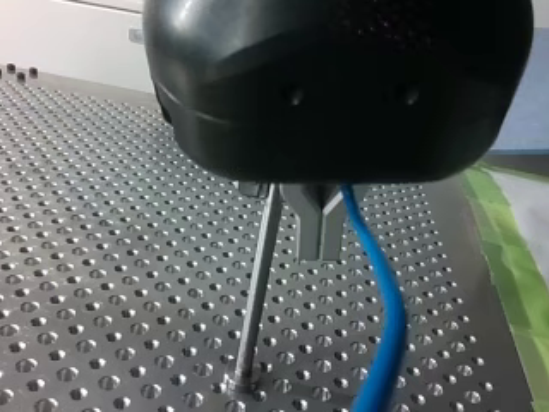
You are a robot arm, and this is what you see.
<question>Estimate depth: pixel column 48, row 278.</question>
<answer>About 30.6 cm</answer>
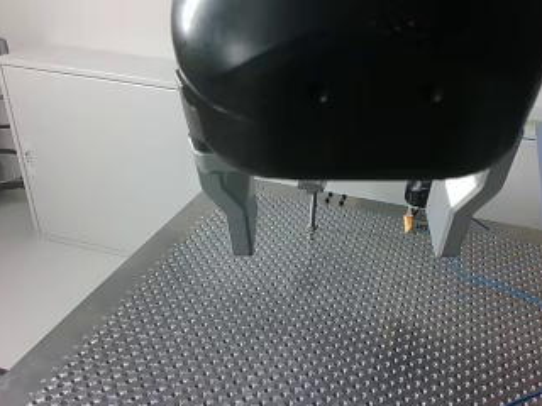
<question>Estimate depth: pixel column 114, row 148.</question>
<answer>About 180.8 cm</answer>
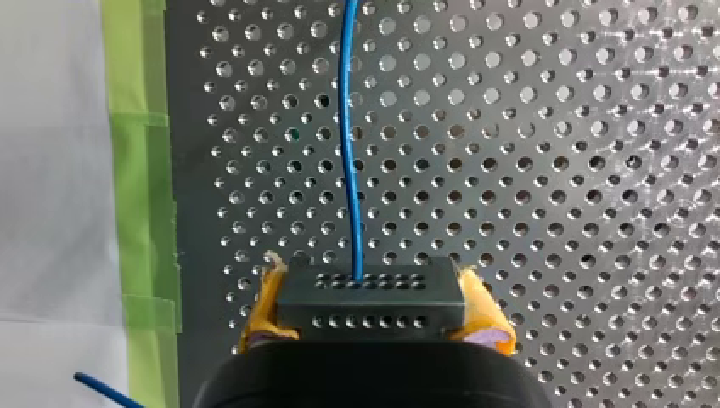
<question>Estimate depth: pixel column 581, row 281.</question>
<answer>About 31.7 cm</answer>
